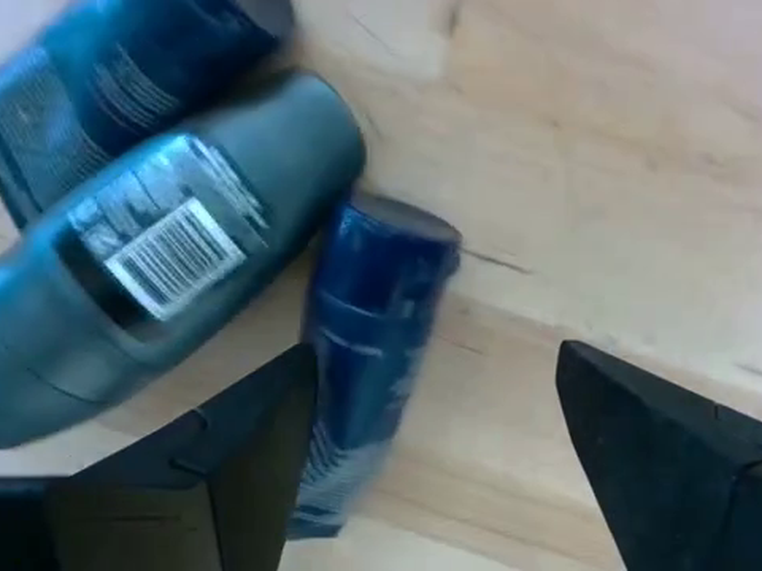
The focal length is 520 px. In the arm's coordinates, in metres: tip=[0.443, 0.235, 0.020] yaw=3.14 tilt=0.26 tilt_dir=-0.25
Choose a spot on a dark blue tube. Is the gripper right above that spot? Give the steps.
Dark blue tube: at (369, 349)
Going straight down, the gripper lands at: (464, 329)
Gap right in the image ≈ -0.016 m
Gap up in the image ≈ 0.006 m, ignoring height (the point only appears below the landing spot because of the viewpoint)
Image right, in the arm's axes = (cos(yaw), sin(yaw)) = (cos(3.14), sin(3.14)) = (-1.000, 0.002)
Image up, in the arm's axes = (-sin(yaw), cos(yaw)) = (-0.002, -1.000)
Move = gap right × image right + gap up × image up = -0.016 × (-1.000, 0.002) + 0.006 × (-0.002, -1.000) = (0.016, -0.006) m
Target = tip + move = (0.443, 0.235) + (0.016, -0.006) = (0.459, 0.229) m
Distance to move = √(0.016² + (-0.006)²) = 0.017 m
Lined up (within 0.02 m)? 0.017 < 0.02, so yes
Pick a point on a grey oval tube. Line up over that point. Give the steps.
Grey oval tube: at (132, 272)
Going straight down, the gripper lands at: (464, 329)
Gap right in the image ≈ -0.063 m
Gap up in the image ≈ 0.021 m
Image right, in the arm's axes = (cos(yaw), sin(yaw)) = (cos(3.14), sin(3.14)) = (-1.000, 0.002)
Image up, in the arm's axes = (-sin(yaw), cos(yaw)) = (-0.002, -1.000)
Move = gap right × image right + gap up × image up = -0.063 × (-1.000, 0.002) + 0.021 × (-0.002, -1.000) = (0.063, -0.021) m
Target = tip + move = (0.443, 0.235) + (0.063, -0.021) = (0.506, 0.214) m
Distance to move = √(0.063² + (-0.021)²) = 0.066 m
Lined up before moving (within 0.02 m)? 0.066 ≥ 0.02, so no
